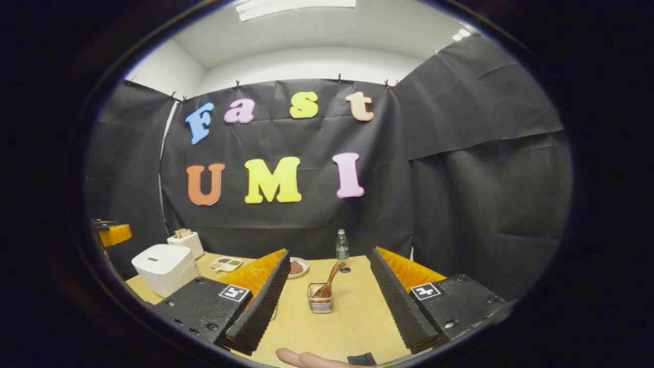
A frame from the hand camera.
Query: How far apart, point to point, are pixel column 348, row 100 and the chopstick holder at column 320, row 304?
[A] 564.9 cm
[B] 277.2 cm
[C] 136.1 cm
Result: [C]
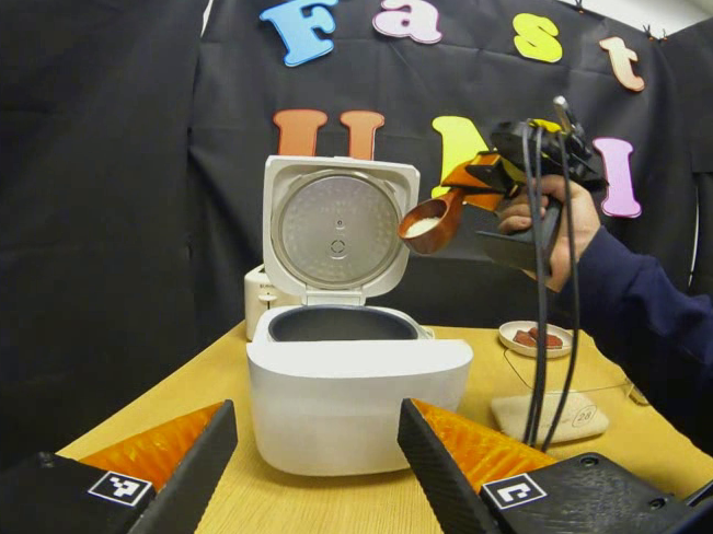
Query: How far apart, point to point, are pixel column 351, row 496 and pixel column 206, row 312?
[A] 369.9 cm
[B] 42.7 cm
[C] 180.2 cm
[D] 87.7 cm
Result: [D]
